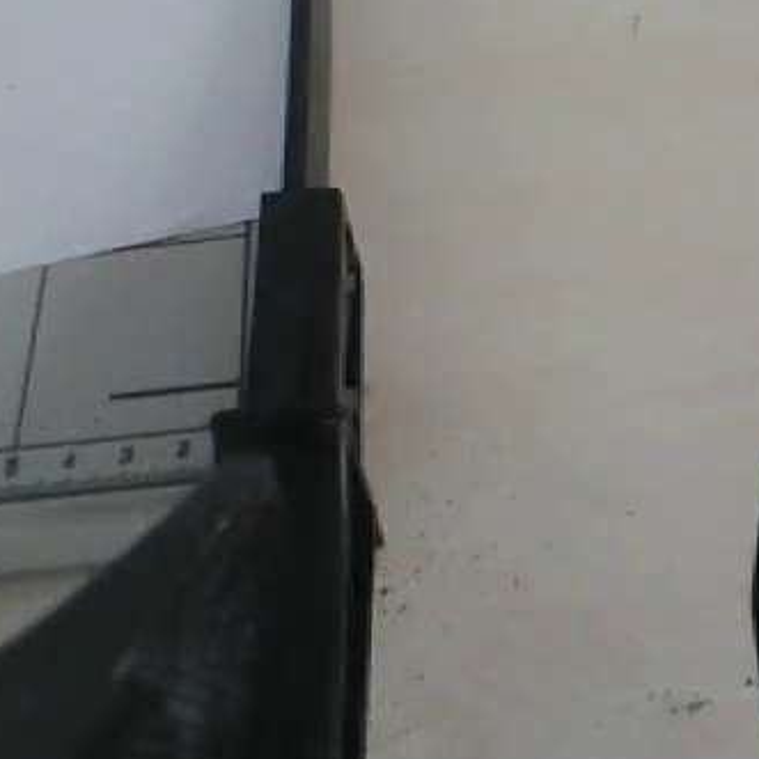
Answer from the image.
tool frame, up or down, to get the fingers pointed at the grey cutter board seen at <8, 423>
down
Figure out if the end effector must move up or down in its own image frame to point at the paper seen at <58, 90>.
up
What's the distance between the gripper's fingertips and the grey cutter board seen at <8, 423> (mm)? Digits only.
125
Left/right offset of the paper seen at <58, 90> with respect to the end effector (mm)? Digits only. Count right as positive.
-99
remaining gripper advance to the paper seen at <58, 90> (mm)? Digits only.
139
